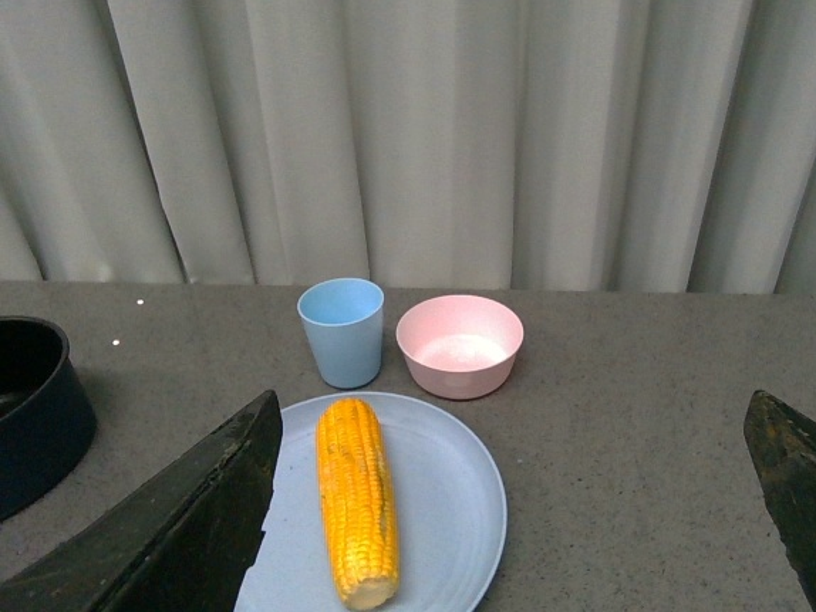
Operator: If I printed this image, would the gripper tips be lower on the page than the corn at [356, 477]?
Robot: no
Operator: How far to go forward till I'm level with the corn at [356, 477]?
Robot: 18.8 cm
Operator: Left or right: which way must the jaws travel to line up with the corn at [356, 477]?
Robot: left
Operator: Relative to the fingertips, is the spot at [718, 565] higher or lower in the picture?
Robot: lower
